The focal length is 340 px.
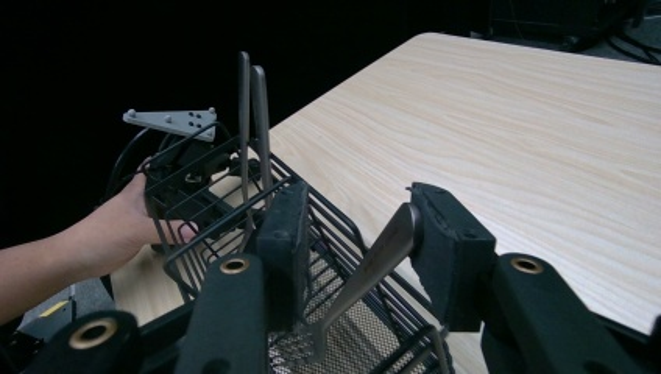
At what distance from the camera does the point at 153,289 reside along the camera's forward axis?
35.2 centimetres

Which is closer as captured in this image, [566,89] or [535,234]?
[535,234]

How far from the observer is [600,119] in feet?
1.102

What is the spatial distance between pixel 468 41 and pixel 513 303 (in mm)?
560

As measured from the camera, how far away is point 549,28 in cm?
143.3

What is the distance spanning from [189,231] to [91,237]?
0.276 ft

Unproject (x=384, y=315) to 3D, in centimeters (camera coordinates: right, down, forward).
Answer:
(4.0, 9.4, 24.7)

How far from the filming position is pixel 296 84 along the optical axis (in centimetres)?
121.5

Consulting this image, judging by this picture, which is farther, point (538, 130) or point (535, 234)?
point (538, 130)

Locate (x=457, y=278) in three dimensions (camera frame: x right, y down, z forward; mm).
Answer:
(28, 20, 74)

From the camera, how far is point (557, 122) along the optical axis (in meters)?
0.350

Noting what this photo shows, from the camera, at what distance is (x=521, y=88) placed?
16.01 inches

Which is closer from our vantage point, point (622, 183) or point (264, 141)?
point (264, 141)

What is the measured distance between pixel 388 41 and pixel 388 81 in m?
1.056

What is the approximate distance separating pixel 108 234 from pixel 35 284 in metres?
0.070

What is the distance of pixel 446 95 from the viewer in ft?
1.442

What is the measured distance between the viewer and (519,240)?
27.1 centimetres

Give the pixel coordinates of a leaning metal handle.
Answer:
[381,253]
